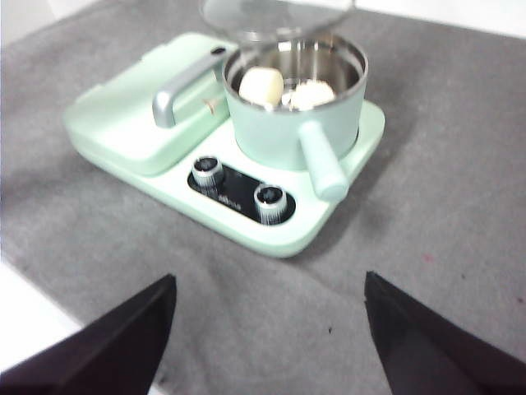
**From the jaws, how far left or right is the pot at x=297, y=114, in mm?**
26 mm to the right

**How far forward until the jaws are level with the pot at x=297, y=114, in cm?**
25.6 cm

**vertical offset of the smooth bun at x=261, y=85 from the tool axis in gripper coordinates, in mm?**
37 mm up

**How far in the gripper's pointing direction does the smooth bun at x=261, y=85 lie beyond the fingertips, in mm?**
330 mm

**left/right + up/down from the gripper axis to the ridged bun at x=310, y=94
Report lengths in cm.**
4.4 cm to the right, 3.0 cm up

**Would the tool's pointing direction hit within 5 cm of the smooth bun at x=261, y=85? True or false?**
True

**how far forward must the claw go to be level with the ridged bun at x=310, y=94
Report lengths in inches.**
12.4 in

